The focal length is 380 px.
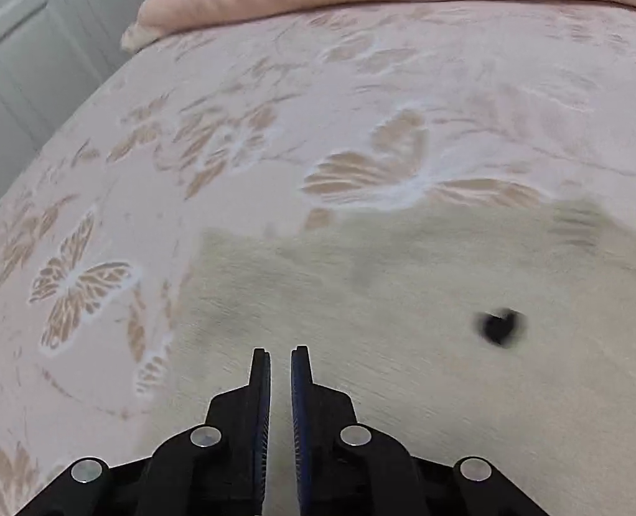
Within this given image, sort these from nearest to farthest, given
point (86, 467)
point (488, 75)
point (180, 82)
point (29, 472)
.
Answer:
point (86, 467)
point (29, 472)
point (488, 75)
point (180, 82)

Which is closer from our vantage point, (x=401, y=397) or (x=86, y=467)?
(x=86, y=467)

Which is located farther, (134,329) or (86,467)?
(134,329)

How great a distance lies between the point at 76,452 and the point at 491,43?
475 mm

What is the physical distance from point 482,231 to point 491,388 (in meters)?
0.08

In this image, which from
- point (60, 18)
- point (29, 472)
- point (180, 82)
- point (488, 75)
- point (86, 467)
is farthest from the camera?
point (60, 18)

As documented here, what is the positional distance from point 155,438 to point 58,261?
210 millimetres

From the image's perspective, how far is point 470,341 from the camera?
0.16 meters

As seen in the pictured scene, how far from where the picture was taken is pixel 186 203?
0.28m

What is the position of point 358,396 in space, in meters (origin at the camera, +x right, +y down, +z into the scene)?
(0.018, 0.057, 0.153)

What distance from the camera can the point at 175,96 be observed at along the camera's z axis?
40.5 cm

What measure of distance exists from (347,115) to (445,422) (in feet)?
0.76

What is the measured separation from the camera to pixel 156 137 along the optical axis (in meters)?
0.36

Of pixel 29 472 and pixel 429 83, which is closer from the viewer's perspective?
pixel 29 472

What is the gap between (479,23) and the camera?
13.47 inches

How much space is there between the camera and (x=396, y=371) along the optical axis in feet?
0.51

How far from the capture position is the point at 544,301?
0.539ft

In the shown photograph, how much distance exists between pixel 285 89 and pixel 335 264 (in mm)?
220

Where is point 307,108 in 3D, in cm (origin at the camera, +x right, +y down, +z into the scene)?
(-0.8, -12.6, 30.9)

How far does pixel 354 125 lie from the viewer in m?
0.28

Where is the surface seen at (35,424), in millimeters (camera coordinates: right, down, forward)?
(-192, 116, 194)

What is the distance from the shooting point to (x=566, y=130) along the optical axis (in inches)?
8.73

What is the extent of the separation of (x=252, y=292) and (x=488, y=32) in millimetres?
357
